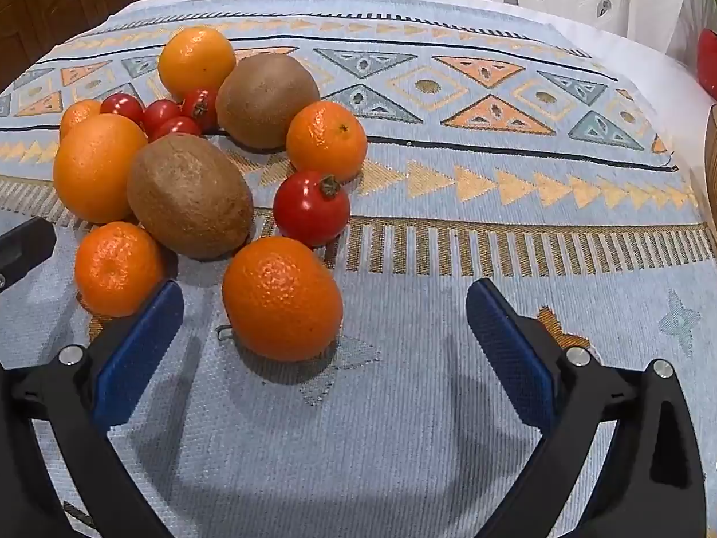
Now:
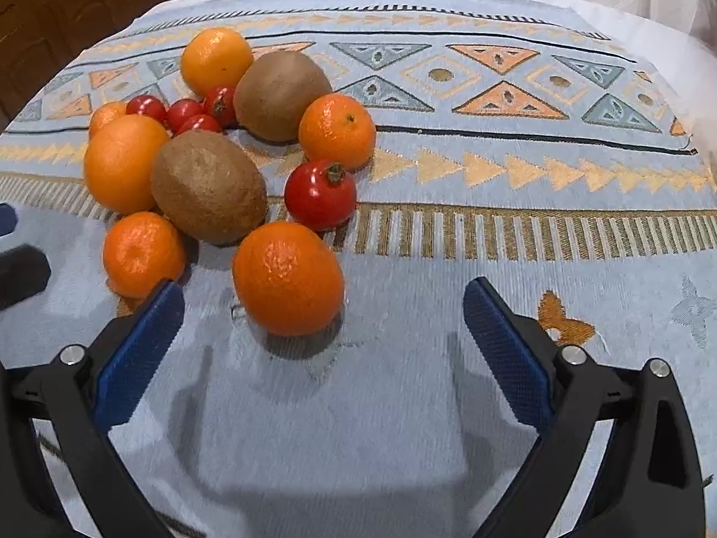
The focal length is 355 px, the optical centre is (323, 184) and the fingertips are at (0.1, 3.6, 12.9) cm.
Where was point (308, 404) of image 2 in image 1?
[305, 430]
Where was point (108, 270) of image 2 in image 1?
[80, 286]
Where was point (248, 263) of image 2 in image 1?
[242, 280]
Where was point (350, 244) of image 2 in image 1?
[342, 260]
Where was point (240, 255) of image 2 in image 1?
[231, 271]
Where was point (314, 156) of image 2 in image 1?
[303, 166]
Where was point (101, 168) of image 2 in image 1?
[73, 171]
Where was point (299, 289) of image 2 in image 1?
[300, 311]
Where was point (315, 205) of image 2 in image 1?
[307, 218]
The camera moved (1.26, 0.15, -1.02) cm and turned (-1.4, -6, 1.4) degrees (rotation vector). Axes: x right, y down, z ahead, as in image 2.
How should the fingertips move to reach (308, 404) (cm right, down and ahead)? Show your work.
In image 1: (305, 430)
Lens distortion: large, but it mostly cancels out here
With the camera's turn undone = (305, 430) rotated by (1.4, 6, -1.4) degrees = (348, 418)
Disparity in x = 348 - 308 = 40 px
Pixels from centre = 348 - 323 = 25 px
Depth = (focal length * move right - pixels from centre * move ahead) / disparity = (355 * 1.26 - 25 * (-1.02)) / 40 = (447.3 - (-25.5)) / 40 = 472.8 / 40 = 11.8 cm
Right of the camera: about -0.6 cm
Down from the camera: about 8.5 cm
Offset = (right, down, depth) - fingertips = (-0.6, 8.5, 11.8) - (0.1, 3.6, 12.9) = (-0.7, 4.9, -1.1) cm
If I closed now, would that point be between the fingertips? no
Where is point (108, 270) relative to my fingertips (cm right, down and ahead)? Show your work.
In image 1: (80, 286)
Lens distortion: too large to triangulate
Depth by eye: about 14.0 cm
Right of the camera: about -10.0 cm
Down from the camera: about 4.0 cm
Offset = (right, down, depth) - fingertips = (-10.0, 4.0, 14.0) - (0.1, 3.6, 12.9) = (-10.1, 0.4, 1.1) cm
If I closed now, would that point be between the fingertips? no
